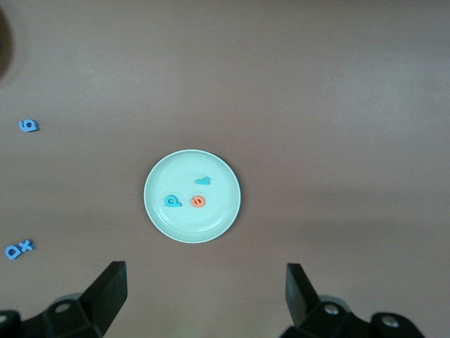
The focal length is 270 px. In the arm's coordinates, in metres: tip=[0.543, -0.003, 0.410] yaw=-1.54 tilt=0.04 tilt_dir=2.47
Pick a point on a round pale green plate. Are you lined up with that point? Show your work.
Round pale green plate: pixel (177, 176)
Going straight down, the gripper lands at: (224, 171)
Offset right in the picture ≈ -0.097 m
Offset up in the picture ≈ -0.011 m
Picture right, in the arm's axes = (cos(yaw), sin(yaw)) = (cos(-1.54), sin(-1.54)) = (0.031, -1.000)
Picture up, in the arm's axes = (-sin(yaw), cos(yaw)) = (1.000, 0.031)
Move = offset right · picture right + offset up · picture up = -0.097 · (0.031, -1.000) + (-0.011) · (1.000, 0.031) = (-0.014, 0.097) m
Goal = tip + move = (0.543, -0.003) + (-0.014, 0.097) = (0.529, 0.094) m
Length of the move = √((-0.014)² + 0.097²) = 0.098 m
Lined up (within 0.02 m)? 0.098 ≥ 0.02, so no
